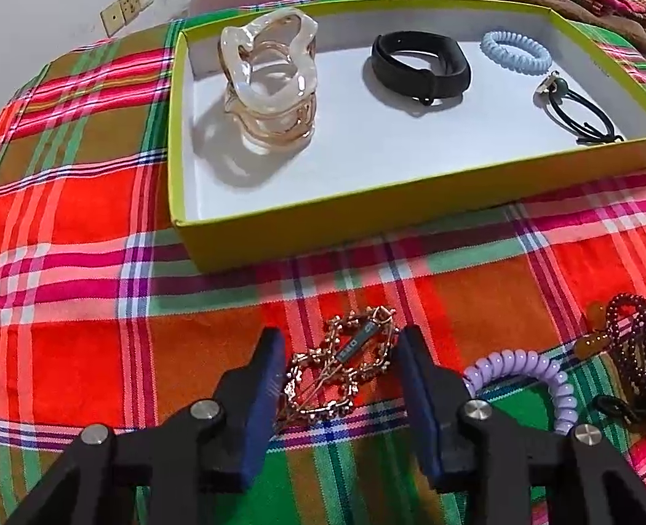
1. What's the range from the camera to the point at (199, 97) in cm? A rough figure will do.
The point at (199, 97) lies at roughly 19 centimetres from the camera.
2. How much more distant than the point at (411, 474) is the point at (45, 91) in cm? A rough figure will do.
The front-to-back separation from the point at (411, 474) back to the point at (45, 91) is 10 centimetres.
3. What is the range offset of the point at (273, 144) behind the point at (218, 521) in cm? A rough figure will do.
Compared with the point at (218, 521), the point at (273, 144) is farther from the lens by 6 centimetres.
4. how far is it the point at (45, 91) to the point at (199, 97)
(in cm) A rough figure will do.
Straight-line distance, the point at (45, 91) to the point at (199, 97): 15 centimetres.
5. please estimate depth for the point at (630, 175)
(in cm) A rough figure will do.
The picture puts the point at (630, 175) at a depth of 17 centimetres.
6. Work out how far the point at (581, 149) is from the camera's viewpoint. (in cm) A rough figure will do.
Seen from the camera, the point at (581, 149) lies at a depth of 13 centimetres.
